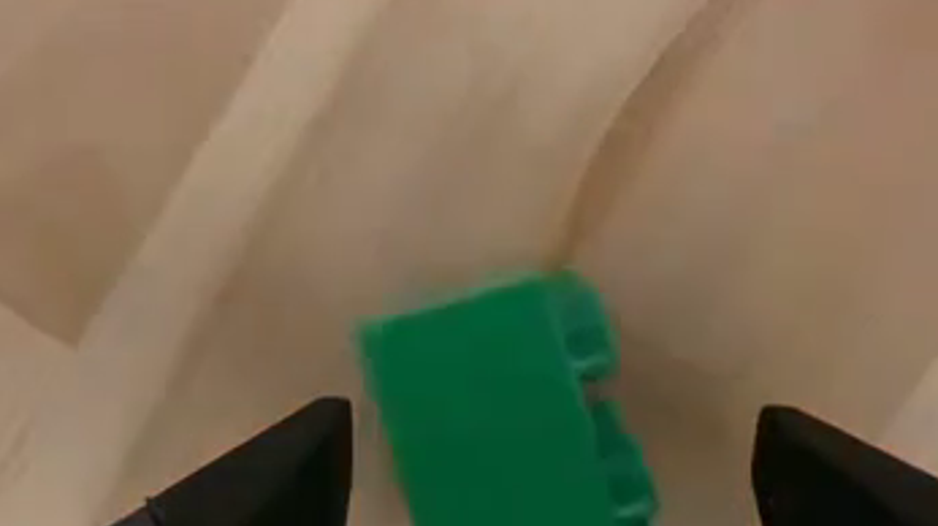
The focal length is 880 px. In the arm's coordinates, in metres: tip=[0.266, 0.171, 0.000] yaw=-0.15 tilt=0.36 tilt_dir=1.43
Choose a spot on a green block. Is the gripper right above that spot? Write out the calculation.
Green block: pixel (524, 502)
Spot straight below the gripper: (558, 442)
Offset right in the picture ≈ -0.005 m
Offset up in the picture ≈ -0.007 m
Picture right, in the arm's axes = (cos(yaw), sin(yaw)) = (cos(-0.15), sin(-0.15)) = (0.989, -0.149)
Picture up, in the arm's axes = (-sin(yaw), cos(yaw)) = (0.149, 0.989)
Move = offset right × picture right + offset up × picture up = -0.005 × (0.989, -0.149) + (-0.007) × (0.149, 0.989) = (-0.006, -0.006) m
Target = tip + move = (0.266, 0.171) + (-0.006, -0.006) = (0.260, 0.165) m
Length of the move = √((-0.006)² + (-0.006)²) = 0.008 m
Lined up (within 0.02 m)? 0.008 < 0.02, so yes
